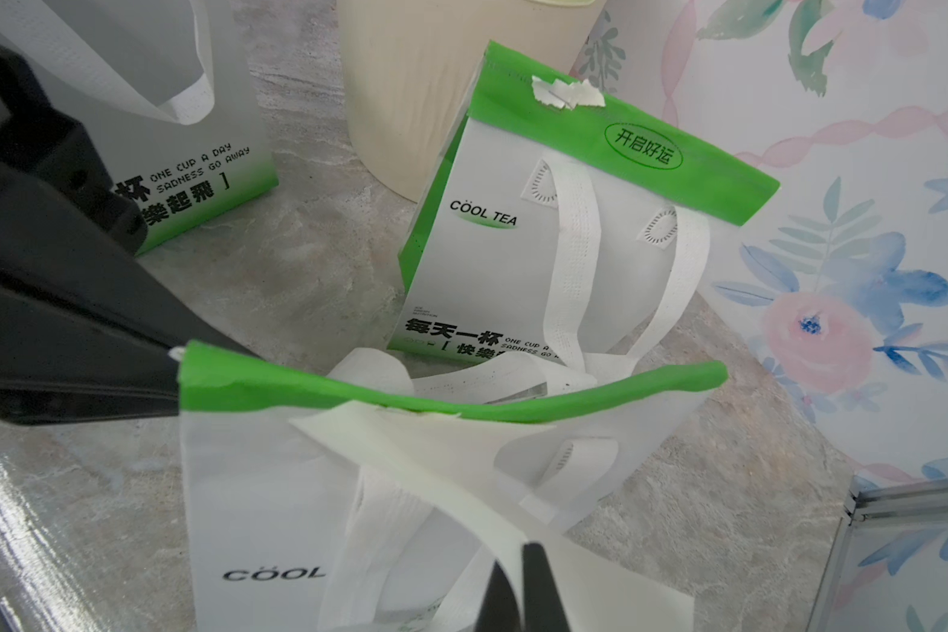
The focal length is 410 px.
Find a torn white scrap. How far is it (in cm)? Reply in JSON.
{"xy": [561, 95], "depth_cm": 19.8}
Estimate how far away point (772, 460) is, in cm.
54.2
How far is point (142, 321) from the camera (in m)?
0.103
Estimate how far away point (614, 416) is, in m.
0.154
